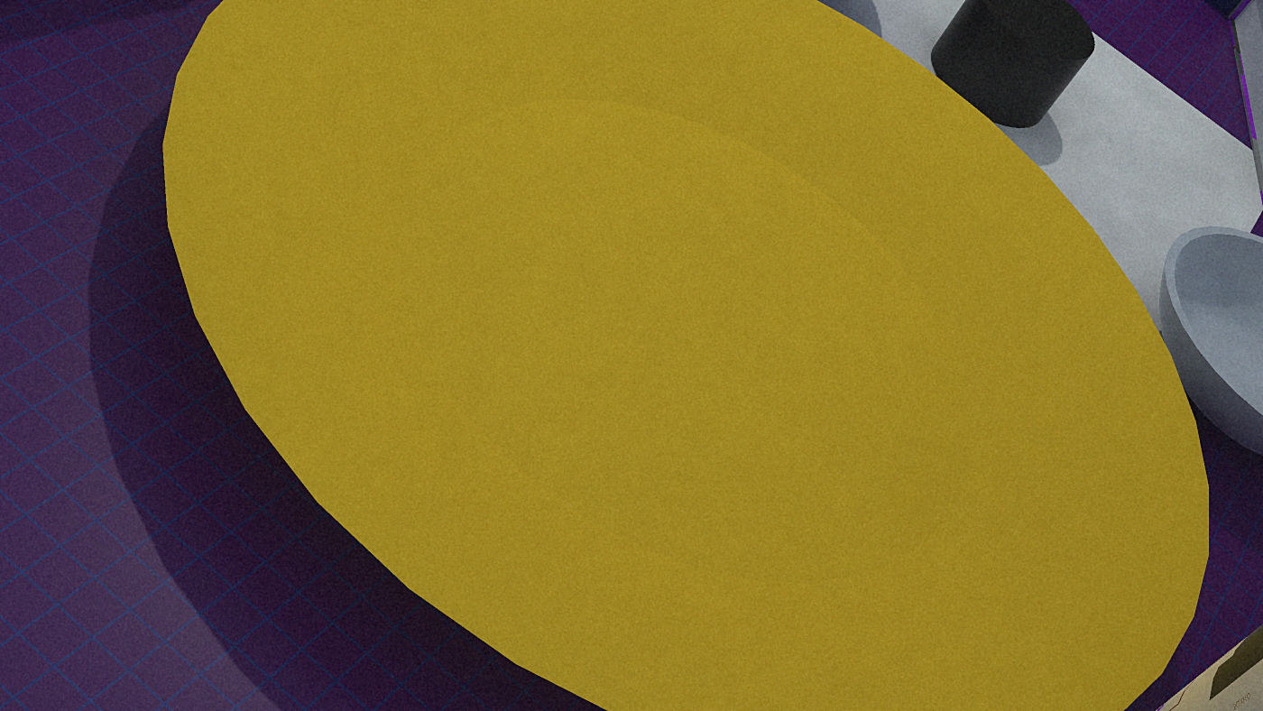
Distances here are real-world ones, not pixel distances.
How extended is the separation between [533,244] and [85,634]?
0.146 m

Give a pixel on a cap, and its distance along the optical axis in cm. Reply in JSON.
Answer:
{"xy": [1012, 56], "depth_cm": 50.2}

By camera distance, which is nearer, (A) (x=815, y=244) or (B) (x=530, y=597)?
(B) (x=530, y=597)

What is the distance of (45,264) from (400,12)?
117 millimetres

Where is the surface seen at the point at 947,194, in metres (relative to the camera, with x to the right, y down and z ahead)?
(0.087, -0.044, 0.456)

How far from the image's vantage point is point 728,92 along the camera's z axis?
453mm

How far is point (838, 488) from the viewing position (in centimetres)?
37.4

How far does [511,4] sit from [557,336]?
0.350 ft

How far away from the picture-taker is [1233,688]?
1.013 feet

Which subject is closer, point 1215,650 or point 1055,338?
point 1215,650

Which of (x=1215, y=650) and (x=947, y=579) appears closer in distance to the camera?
(x=947, y=579)

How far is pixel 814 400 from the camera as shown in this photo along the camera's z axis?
0.390 m

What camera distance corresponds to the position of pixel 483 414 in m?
0.345

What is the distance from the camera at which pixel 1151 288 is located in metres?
0.492

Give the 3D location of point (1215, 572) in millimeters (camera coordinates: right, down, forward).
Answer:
(147, 55, 417)

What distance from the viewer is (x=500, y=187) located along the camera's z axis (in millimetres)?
394

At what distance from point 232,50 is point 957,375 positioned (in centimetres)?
19.3

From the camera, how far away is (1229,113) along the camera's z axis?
0.591 meters
